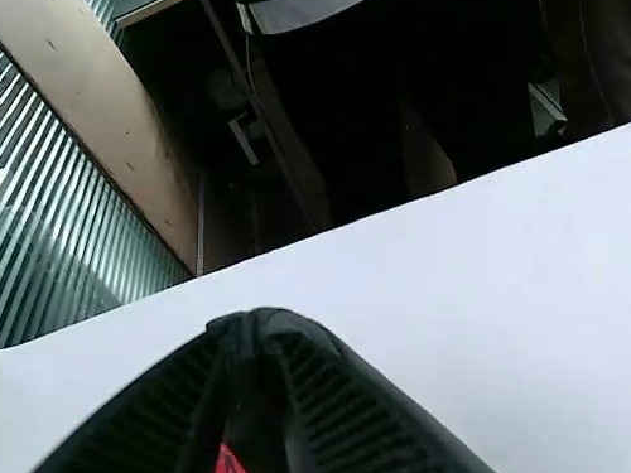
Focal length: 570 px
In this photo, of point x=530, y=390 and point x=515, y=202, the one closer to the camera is point x=530, y=390.
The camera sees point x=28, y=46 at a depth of 4.3 feet.
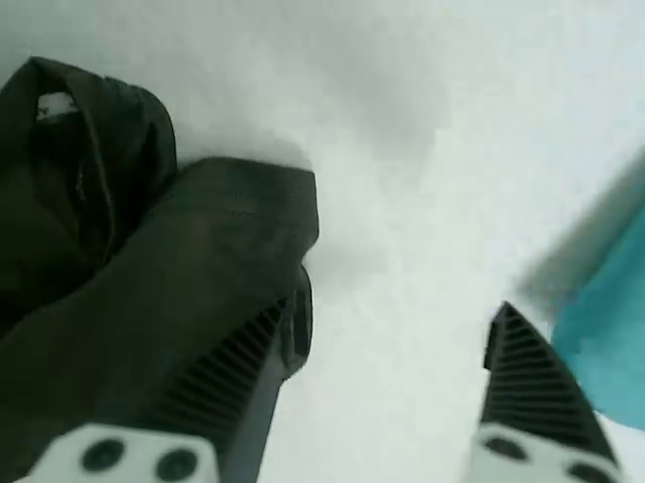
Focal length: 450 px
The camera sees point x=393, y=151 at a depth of 0.5 feet.
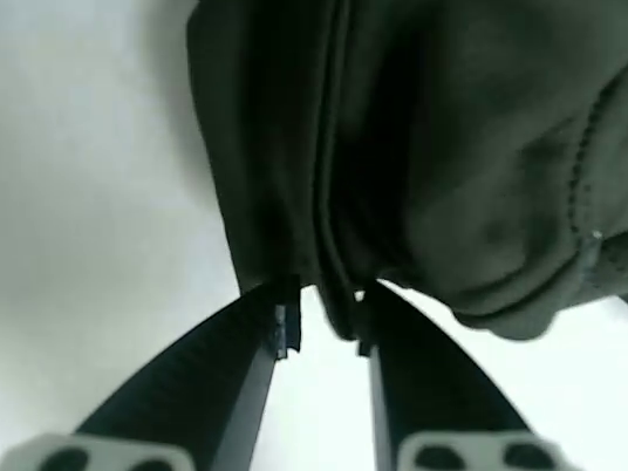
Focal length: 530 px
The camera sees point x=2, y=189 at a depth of 0.4 feet.
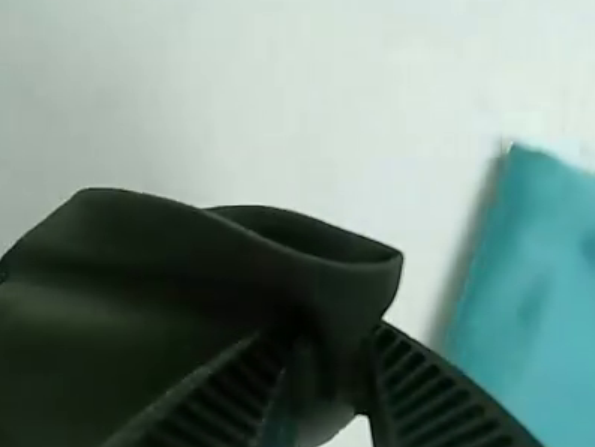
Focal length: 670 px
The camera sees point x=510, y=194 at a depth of 0.9 feet.
